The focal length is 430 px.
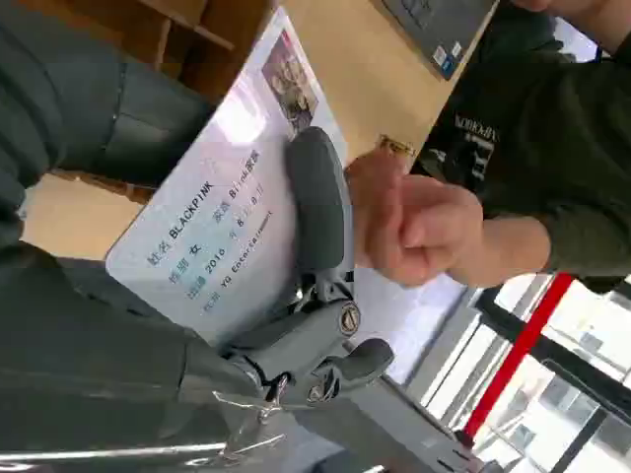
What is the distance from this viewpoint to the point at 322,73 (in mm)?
440

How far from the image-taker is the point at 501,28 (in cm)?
78.9

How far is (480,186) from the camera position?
808mm

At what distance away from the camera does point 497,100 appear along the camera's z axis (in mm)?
771

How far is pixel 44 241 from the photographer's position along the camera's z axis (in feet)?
1.13

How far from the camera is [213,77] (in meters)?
0.25

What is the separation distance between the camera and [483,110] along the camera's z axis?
79.2 cm

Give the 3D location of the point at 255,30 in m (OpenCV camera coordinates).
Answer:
(-0.032, -0.111, 0.228)

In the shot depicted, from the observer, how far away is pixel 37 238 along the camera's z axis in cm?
34.0

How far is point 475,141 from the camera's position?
810 millimetres
